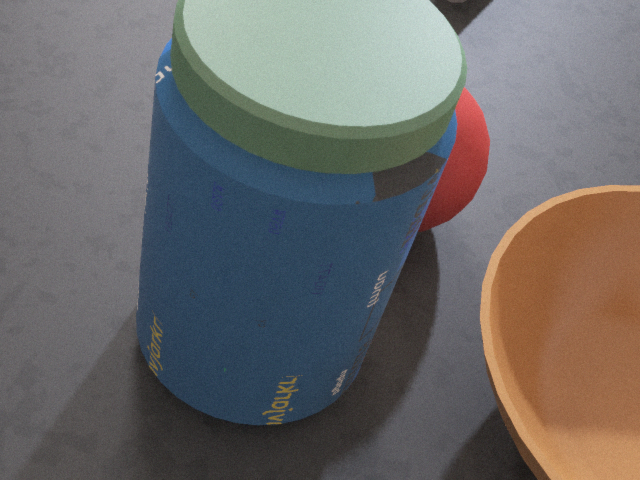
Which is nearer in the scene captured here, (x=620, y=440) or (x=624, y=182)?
(x=620, y=440)

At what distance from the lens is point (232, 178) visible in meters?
0.211

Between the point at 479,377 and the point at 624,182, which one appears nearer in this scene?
the point at 479,377

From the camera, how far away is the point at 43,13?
1.338ft

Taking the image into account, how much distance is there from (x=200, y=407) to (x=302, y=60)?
4.87 inches

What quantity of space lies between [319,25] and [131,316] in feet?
0.444

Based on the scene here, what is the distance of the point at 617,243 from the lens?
34.2cm

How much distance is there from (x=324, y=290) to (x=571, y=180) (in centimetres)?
20.5

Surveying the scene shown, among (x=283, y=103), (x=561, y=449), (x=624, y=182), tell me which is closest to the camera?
(x=283, y=103)

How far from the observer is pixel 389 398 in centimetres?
31.0

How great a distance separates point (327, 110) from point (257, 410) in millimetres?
115

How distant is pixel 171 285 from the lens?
0.254m

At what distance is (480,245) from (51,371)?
0.569ft

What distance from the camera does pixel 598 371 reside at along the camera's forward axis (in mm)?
331

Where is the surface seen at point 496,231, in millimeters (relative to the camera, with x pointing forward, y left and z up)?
(374, -73, 4)

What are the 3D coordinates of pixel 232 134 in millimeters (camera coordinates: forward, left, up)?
(206, 20, 24)

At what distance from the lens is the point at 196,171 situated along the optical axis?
0.217 meters

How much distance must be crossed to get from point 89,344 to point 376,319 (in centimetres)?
9.8

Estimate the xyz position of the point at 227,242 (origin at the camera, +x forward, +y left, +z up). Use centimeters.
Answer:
(22.6, 2.3, -0.1)

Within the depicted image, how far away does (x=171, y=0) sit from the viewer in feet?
1.421

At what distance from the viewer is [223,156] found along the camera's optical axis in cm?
21.1

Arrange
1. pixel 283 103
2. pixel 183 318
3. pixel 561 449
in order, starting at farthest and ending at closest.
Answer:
pixel 561 449 → pixel 183 318 → pixel 283 103

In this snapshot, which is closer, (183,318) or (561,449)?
(183,318)
